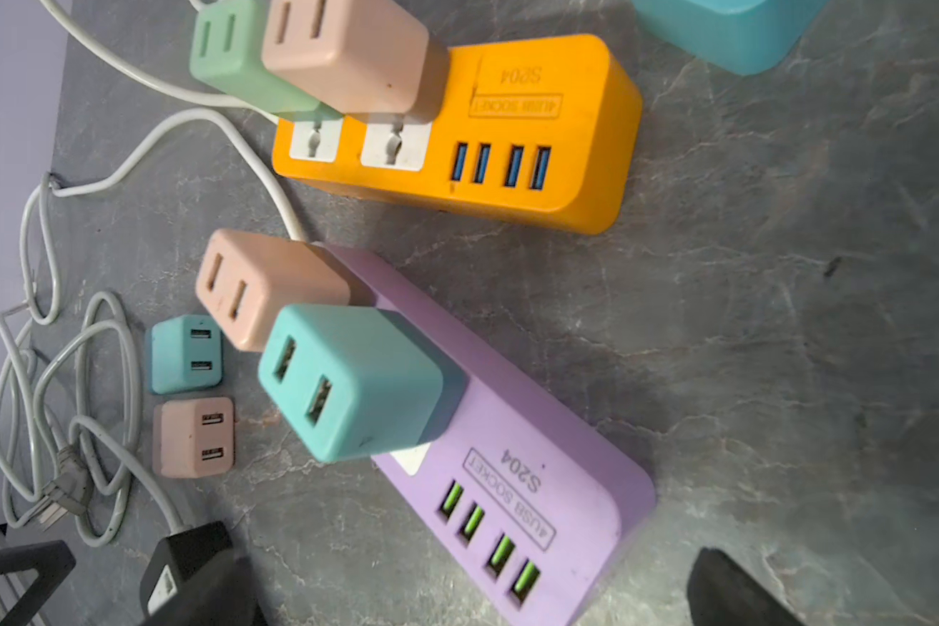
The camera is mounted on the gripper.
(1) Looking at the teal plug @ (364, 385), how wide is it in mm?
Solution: 58 millimetres
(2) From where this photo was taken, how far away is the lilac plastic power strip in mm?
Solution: 131 millimetres
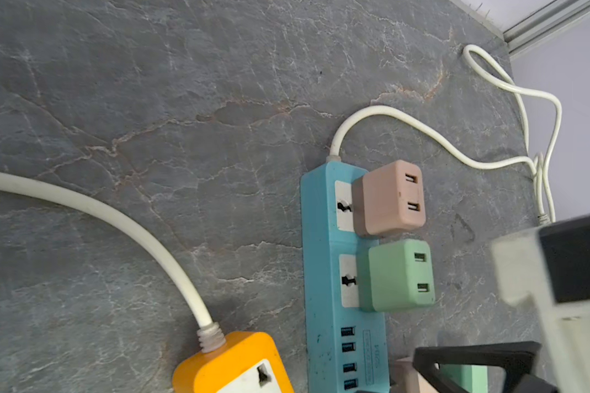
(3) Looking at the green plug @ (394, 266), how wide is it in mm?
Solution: 49 millimetres
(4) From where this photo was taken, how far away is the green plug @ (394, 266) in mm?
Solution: 236 millimetres
